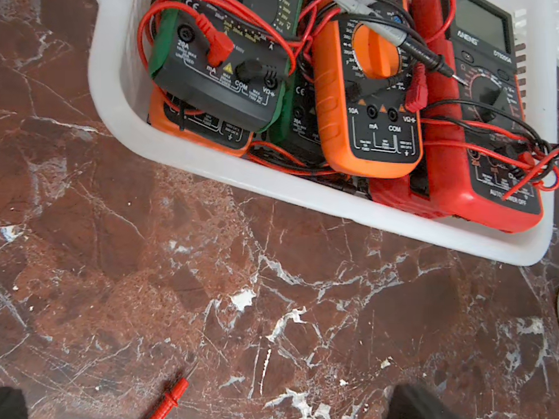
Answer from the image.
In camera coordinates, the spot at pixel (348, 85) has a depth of 26.5 centimeters.
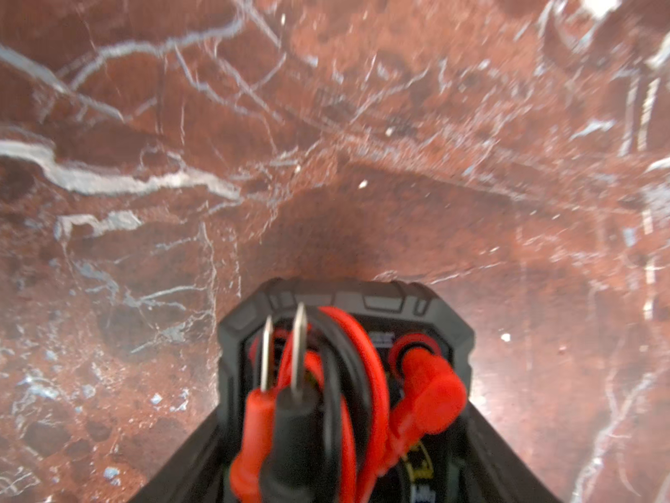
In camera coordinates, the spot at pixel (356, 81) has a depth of 12.8 centimeters.
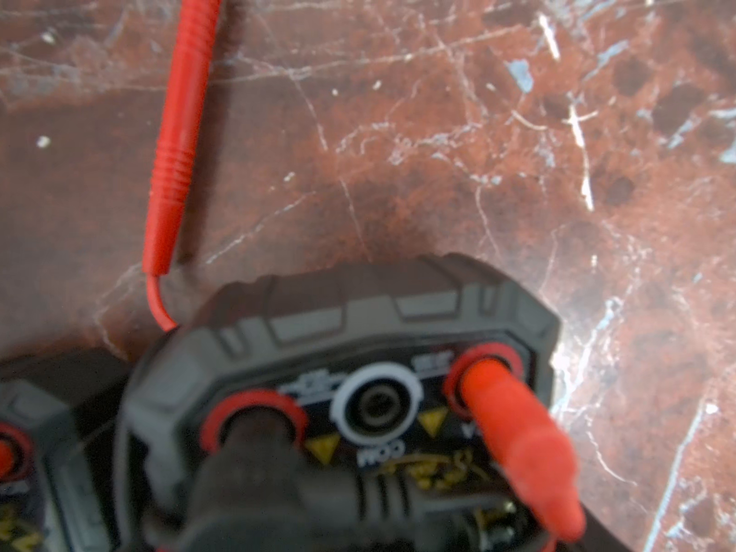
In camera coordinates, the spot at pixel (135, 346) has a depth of 9.7 centimeters.
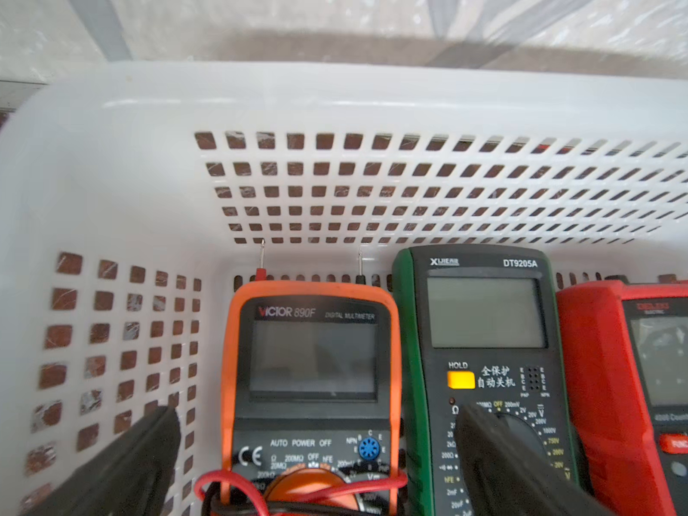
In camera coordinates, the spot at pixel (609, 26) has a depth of 18.6 centimeters.
